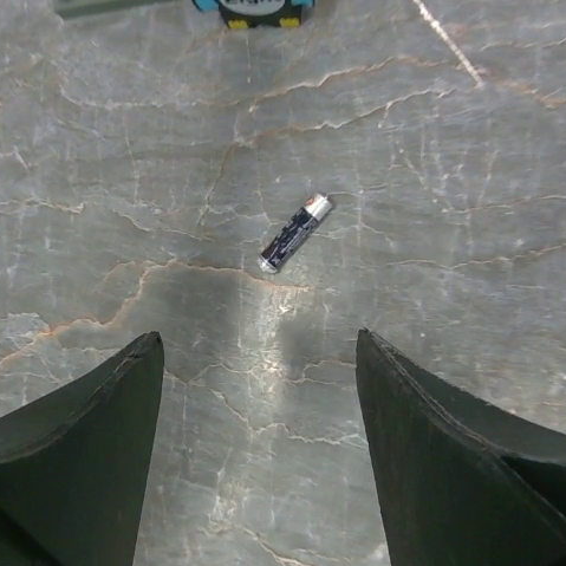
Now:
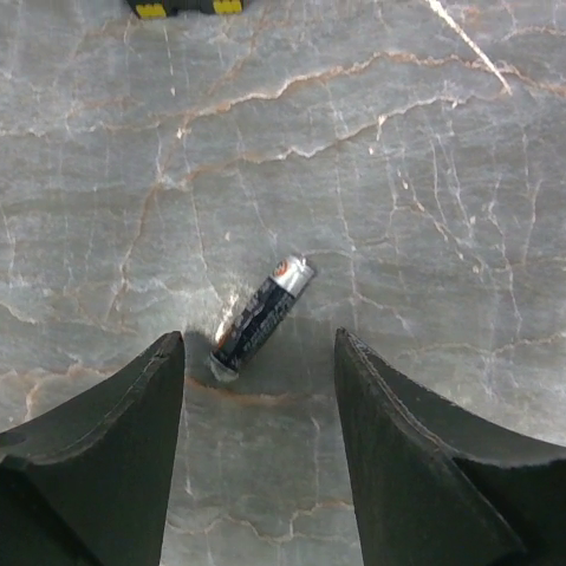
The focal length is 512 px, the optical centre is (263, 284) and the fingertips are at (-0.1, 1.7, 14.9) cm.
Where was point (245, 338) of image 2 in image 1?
[283, 244]
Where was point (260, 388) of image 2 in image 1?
[291, 281]
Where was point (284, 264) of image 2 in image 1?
[312, 198]
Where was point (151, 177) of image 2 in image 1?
[230, 138]
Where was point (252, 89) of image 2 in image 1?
[302, 80]
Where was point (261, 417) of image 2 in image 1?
[290, 300]
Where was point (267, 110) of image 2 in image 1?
[311, 95]
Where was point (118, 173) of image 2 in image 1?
[209, 134]
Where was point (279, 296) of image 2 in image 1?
[307, 219]
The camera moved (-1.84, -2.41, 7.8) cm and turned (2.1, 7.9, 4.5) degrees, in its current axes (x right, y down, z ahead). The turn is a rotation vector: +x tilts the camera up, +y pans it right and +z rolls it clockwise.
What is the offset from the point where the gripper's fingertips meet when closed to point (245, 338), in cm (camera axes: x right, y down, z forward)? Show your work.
Same point in image 1: (283, 244)
Lens distortion: small
With the camera's turn undone = (283, 244) rotated by (-2.1, -7.9, -4.5) degrees = (210, 264)
Shift in y = 264 - 338 = -74 px
Pixels from centre = 264 - 284 = -20 px
Depth = (focal length · move down - pixels from centre · move ahead) / shift = (512 · (-2.41) - (-20) · 7.8) / (-74) = (-1233.92 - (-156)) / (-74) = -1077.92 / (-74) = 14.6 cm
Right of the camera = (x - centre x) · depth / focal length = (245 - 263) · 14.6 / 512 = -0.5 cm
Down from the camera = (y - centre y) · depth / focal length = (338 - 284) · 14.6 / 512 = 1.5 cm
From the fingertips = (right, down, depth) - fingertips = (-0.5, 1.5, 14.6) - (-0.1, 1.7, 14.9) = (-0.4, -0.2, -0.3) cm
Would the fingertips close on that exact spot? yes
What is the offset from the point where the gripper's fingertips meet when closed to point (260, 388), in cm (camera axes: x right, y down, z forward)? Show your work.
Same point in image 1: (291, 281)
Lens distortion: small
With the camera's turn undone = (291, 281) rotated by (-2.1, -7.9, -4.5) degrees = (221, 300)
Shift in y = 300 - 388 = -88 px
Pixels from centre = 300 - 284 = 16 px
Depth = (focal length · move down - pixels from centre · move ahead) / shift = (512 · (-2.41) - 16 · 7.8) / (-88) = (-1233.92 - 124.8) / (-88) = -1358.72 / (-88) = 15.4 cm
Right of the camera = (x - centre x) · depth / focal length = (260 - 263) · 15.4 / 512 = -0.1 cm
Down from the camera = (y - centre y) · depth / focal length = (388 - 284) · 15.4 / 512 = 3.1 cm
From the fingertips = (right, down, depth) - fingertips = (-0.1, 3.1, 15.4) - (-0.1, 1.7, 14.9) = (0.0, 1.4, 0.5) cm
Would the fingertips close on that exact spot? maybe
